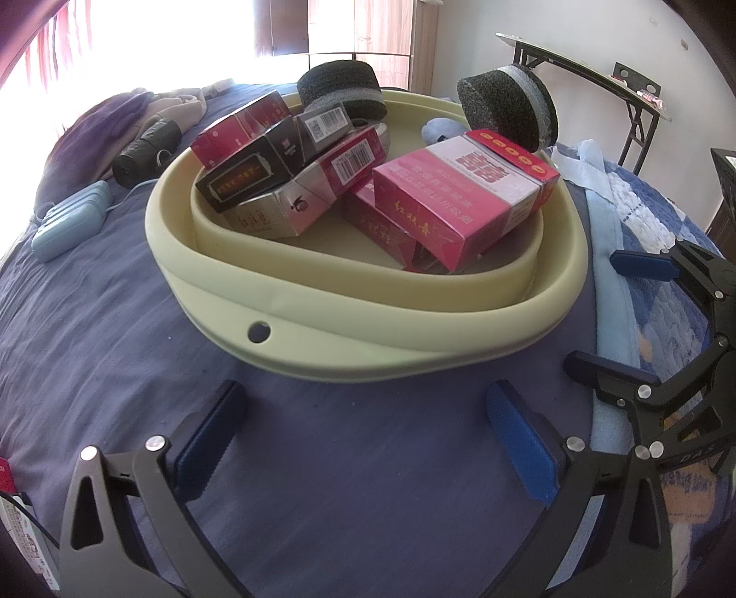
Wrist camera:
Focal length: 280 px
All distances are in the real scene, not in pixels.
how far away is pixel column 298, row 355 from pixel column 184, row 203 Roughly 0.113 m
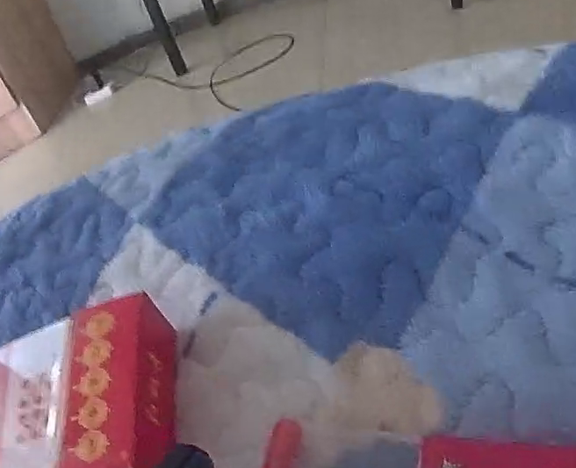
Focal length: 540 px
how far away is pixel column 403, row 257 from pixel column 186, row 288 Roughly 0.065 m
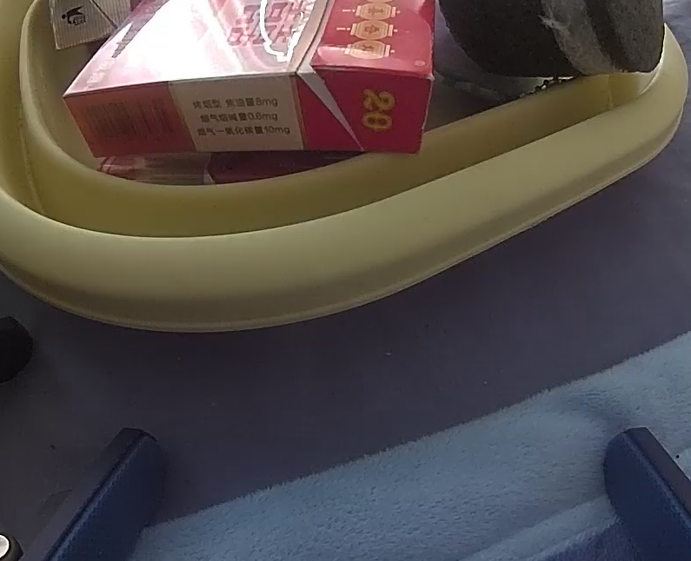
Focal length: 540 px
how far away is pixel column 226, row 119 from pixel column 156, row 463 Roughly 0.078 m
